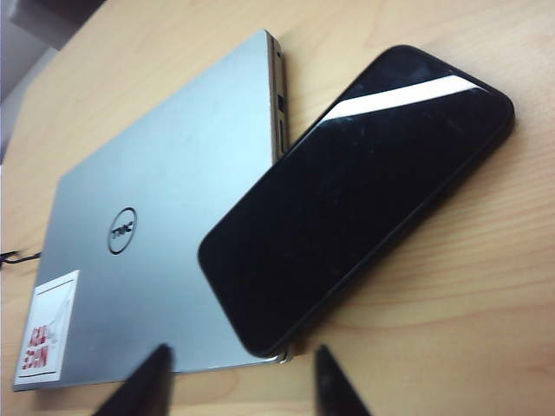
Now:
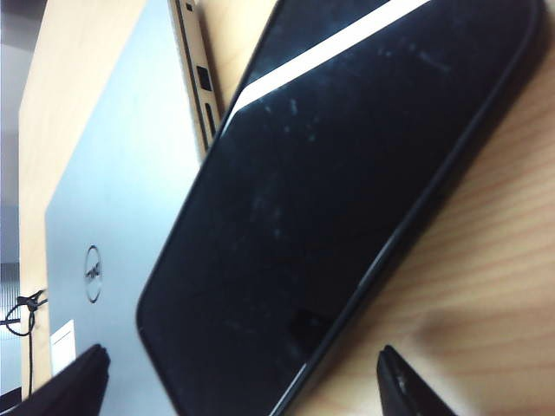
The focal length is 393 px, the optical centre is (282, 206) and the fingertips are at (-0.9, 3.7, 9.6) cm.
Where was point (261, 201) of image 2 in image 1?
[327, 183]
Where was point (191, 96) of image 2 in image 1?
[272, 112]
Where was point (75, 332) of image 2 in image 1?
[79, 281]
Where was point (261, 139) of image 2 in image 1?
[335, 147]
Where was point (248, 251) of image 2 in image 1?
[311, 211]
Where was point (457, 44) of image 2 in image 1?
[468, 119]
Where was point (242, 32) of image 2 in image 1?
[317, 82]
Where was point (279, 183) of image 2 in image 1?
[344, 174]
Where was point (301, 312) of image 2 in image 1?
[344, 249]
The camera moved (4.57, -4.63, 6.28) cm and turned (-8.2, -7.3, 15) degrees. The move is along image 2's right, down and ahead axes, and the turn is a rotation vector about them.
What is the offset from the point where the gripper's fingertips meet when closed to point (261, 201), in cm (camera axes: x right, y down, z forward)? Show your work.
Match in image 1: (327, 183)
Lens distortion: small
Without the rotation = (327, 183) rotated by (8.2, 7.3, -15) degrees = (364, 107)
Parallax in x = 364 - 261 = 103 px
Pixels from centre = 364 - 282 = 82 px
Depth = (focal length × move right - pixels from centre × move ahead) / parallax = (393 × 4.57 - 82 × 6.28) / 103 = (1796.01 - 514.96) / 103 = 1281.05 / 103 = 12.4 cm
Right of the camera = (x - centre x) × depth / focal length = (261 - 282) × 12.4 / 393 = -0.7 cm
Down from the camera = (y - centre y) × depth / focal length = (201 - 206) × 12.4 / 393 = -0.2 cm
From the fingertips = (right, down, depth) - fingertips = (-0.7, -0.2, 12.4) - (-0.9, 3.7, 9.6) = (0.2, -3.9, 2.8) cm
Between the fingers? no
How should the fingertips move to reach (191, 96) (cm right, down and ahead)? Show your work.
Match in image 1: (272, 112)
Lens distortion: small
Without the rotation = (272, 112) rotated by (8.2, 7.3, -15) degrees = (290, 50)
Parallax in x = 290 - 191 = 99 px
Pixels from centre = 290 - 282 = 8 px
Depth = (focal length × move right - pixels from centre × move ahead) / parallax = (393 × 4.57 - 8 × 6.28) / 99 = (1796.01 - 50.24) / 99 = 1745.77 / 99 = 17.6 cm
Right of the camera = (x - centre x) × depth / focal length = (191 - 282) × 17.6 / 393 = -4.1 cm
Down from the camera = (y - centre y) × depth / focal length = (96 - 206) × 17.6 / 393 = -4.9 cm
From the fingertips = (right, down, depth) - fingertips = (-4.1, -4.9, 17.6) - (-0.9, 3.7, 9.6) = (-3.2, -8.6, 8.0) cm
Between the fingers? no
